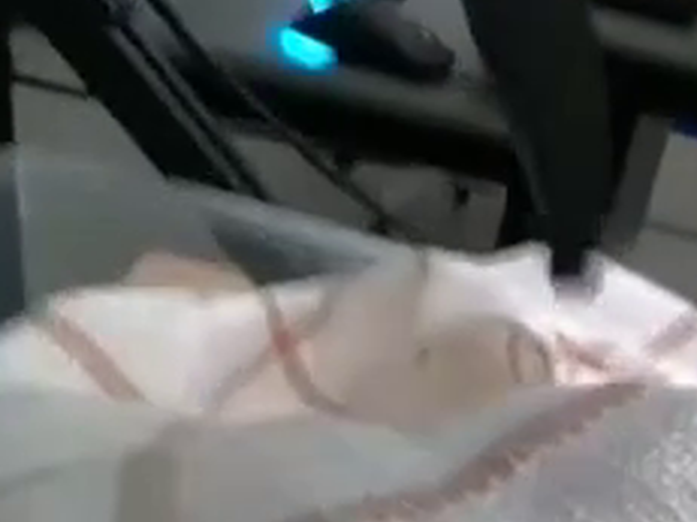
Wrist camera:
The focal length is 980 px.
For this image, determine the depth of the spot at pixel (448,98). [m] 0.719
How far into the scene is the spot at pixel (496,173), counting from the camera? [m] 0.719
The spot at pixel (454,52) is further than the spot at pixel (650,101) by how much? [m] 0.100
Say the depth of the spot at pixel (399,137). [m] 0.727
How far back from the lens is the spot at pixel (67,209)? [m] 0.384
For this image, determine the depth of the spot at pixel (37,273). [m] 0.402
